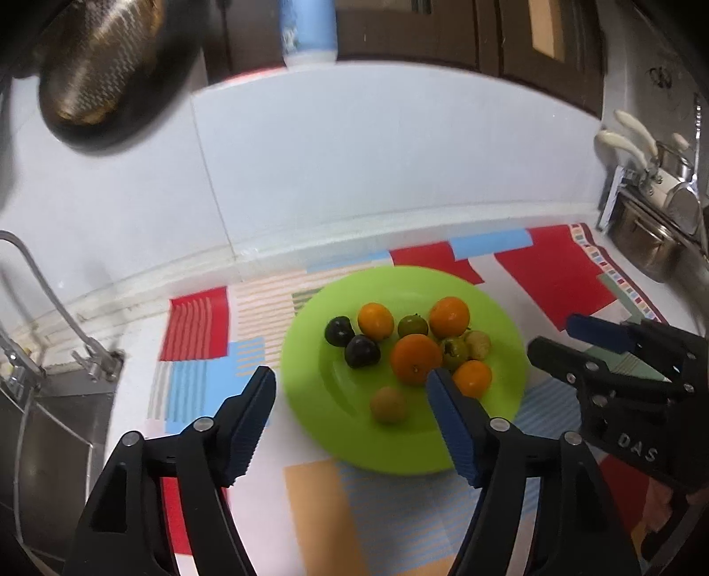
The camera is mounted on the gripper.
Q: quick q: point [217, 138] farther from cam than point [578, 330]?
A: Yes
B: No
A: A
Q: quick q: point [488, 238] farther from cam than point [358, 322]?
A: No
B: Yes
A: B
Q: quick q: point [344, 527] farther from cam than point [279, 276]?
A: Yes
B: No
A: B
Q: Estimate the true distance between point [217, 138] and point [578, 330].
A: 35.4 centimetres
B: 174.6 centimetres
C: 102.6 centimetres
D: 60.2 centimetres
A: A
